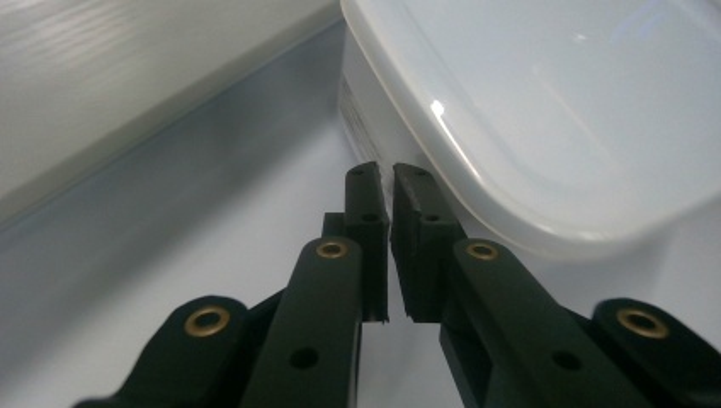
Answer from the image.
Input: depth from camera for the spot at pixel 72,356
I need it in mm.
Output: 109 mm from the camera.
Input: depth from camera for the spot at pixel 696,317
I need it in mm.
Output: 150 mm from the camera.
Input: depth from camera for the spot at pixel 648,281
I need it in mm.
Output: 154 mm from the camera.
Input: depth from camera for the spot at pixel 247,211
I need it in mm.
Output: 139 mm from the camera.
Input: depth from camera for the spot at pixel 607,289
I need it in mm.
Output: 149 mm from the camera.
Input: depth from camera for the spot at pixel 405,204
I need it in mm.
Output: 97 mm from the camera.
